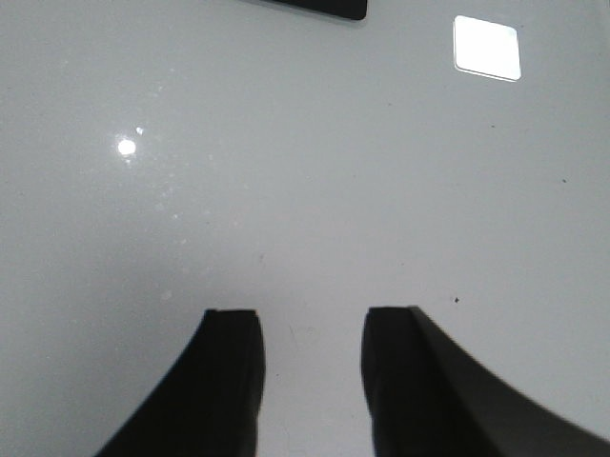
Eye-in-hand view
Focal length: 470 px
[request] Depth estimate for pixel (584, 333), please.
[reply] 362 millimeters
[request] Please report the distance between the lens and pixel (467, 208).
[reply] 390 millimeters
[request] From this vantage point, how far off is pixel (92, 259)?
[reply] 321 millimeters
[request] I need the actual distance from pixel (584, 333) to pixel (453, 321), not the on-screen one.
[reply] 106 millimeters
